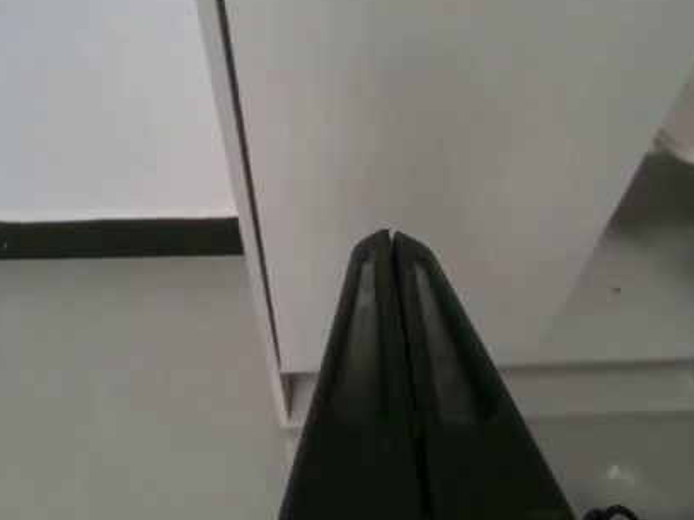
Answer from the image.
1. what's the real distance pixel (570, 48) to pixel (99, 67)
42.6 centimeters.
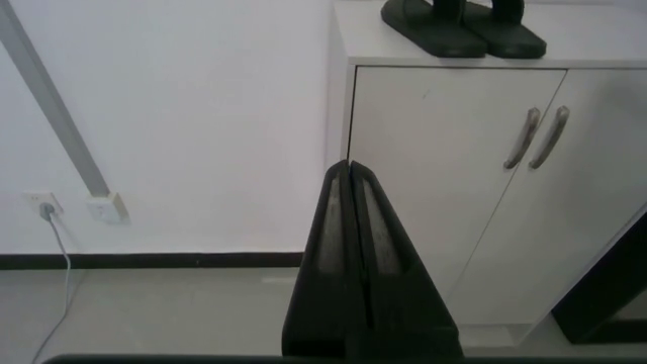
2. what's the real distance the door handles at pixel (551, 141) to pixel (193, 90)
56.3 centimeters.
